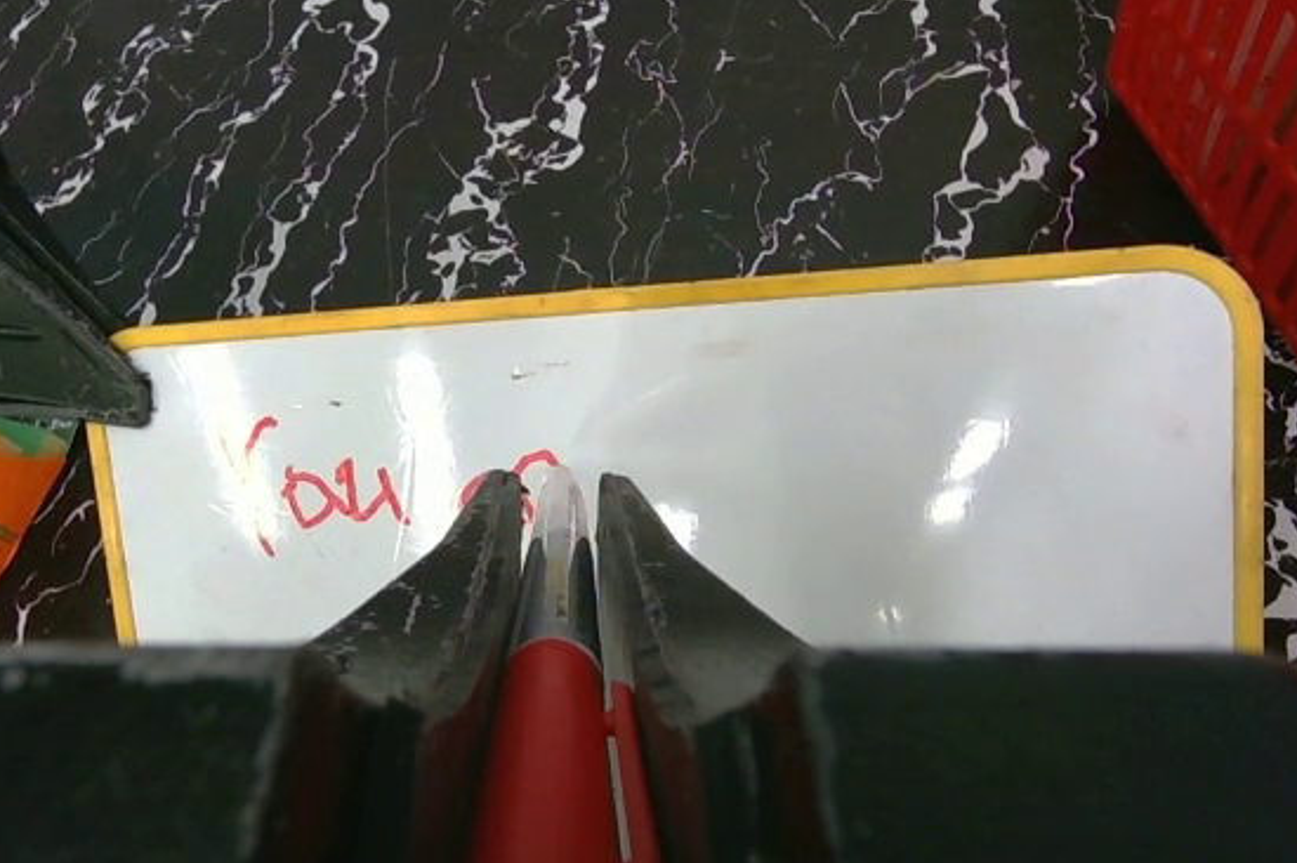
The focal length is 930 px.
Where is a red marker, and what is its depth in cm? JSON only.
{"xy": [552, 838], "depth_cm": 6.5}
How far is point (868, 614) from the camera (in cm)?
20.5
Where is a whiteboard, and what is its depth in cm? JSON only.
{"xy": [998, 453], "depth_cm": 19.6}
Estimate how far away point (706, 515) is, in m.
0.211
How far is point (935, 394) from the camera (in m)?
0.197
